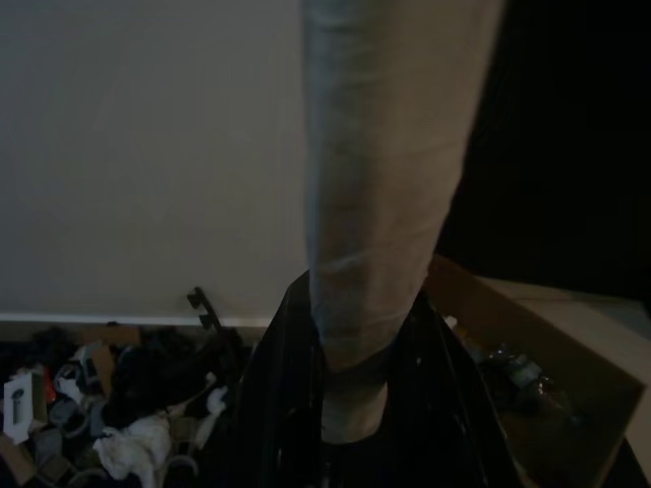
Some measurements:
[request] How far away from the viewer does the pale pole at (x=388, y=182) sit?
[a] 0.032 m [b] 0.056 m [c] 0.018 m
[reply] [b]
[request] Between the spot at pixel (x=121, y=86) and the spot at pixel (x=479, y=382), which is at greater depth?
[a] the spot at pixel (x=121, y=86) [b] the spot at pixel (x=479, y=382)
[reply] [a]
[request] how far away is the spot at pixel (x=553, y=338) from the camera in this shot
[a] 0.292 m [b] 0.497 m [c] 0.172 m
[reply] [b]
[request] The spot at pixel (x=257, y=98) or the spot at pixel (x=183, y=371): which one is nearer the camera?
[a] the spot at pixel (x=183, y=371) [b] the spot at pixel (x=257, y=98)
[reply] [b]
